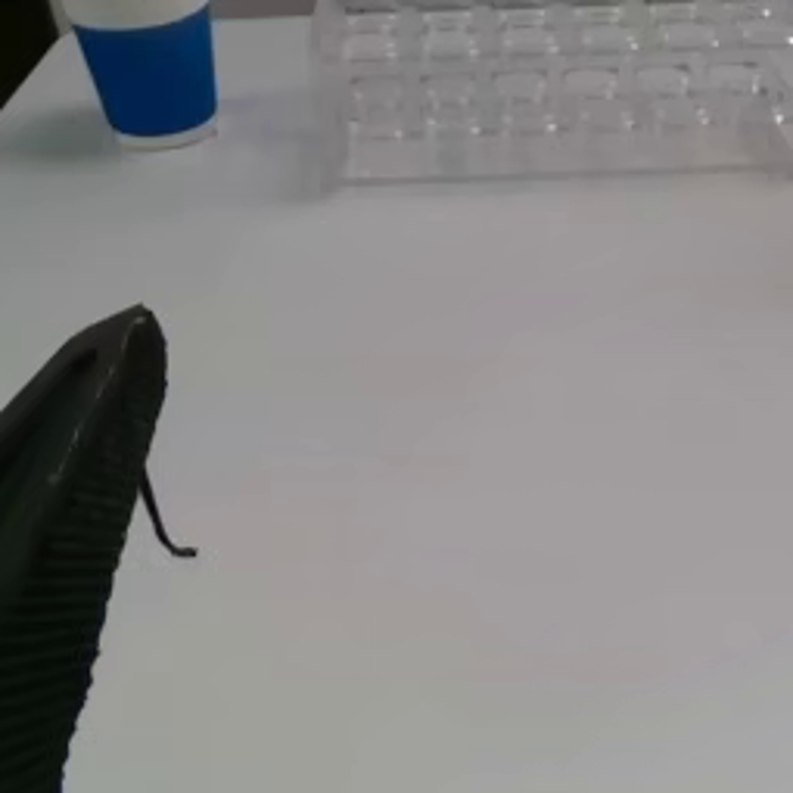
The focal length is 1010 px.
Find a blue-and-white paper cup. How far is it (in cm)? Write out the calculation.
Position in the image: (141, 17)
Opposite edges: (83, 46), (210, 37)
Size in pixels = √((210 - 83)² + (46 - 37)²) = 127 px
True size ≈ 6.2 cm
Depth = focal length × true size / size in pixels = 1010 × 6.2 / 127 = 49.3 cm
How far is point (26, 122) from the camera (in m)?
0.564
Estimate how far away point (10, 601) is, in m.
0.080
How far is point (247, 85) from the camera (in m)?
0.593
